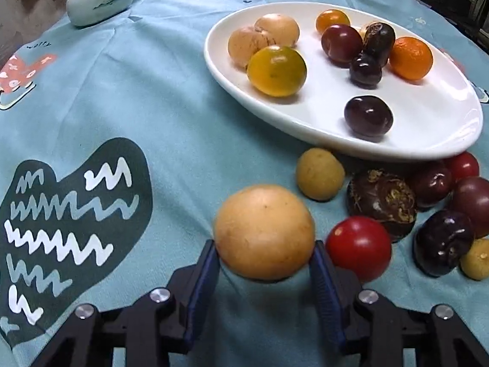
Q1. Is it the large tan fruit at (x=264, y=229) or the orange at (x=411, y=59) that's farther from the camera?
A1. The orange.

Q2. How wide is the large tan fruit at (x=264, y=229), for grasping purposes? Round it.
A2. My estimate is 4 cm.

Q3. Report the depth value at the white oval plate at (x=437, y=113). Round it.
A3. Maybe 20 cm.

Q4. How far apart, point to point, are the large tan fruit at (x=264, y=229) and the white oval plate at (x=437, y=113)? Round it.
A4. They're about 20 cm apart.

